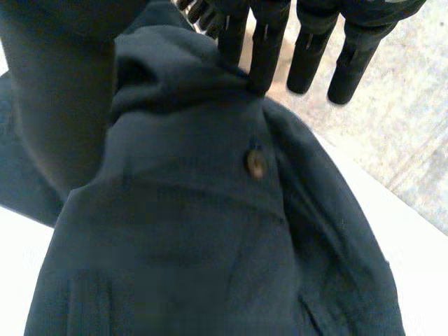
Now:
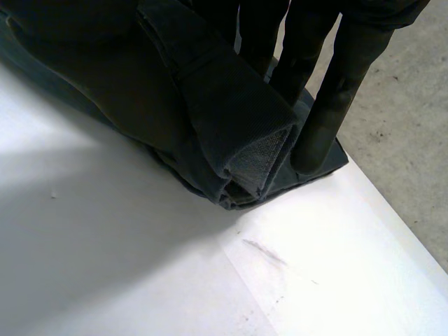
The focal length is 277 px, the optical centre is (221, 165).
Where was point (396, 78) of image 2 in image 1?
out of view
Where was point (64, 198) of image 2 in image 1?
out of view
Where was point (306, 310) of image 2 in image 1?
out of view
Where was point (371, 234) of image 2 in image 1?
out of view
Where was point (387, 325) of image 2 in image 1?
out of view
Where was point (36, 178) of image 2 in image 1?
out of view
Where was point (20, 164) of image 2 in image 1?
out of view
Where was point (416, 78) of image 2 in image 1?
out of view
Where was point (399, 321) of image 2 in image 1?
out of view
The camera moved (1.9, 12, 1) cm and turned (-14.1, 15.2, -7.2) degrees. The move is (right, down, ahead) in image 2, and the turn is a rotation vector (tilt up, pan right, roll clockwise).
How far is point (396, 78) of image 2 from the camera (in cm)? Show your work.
Same point in image 1: out of view, so can't triangulate
Depth: about 56.1 cm
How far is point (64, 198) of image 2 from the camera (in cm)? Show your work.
Same point in image 1: out of view, so can't triangulate
Depth: about 13.3 cm
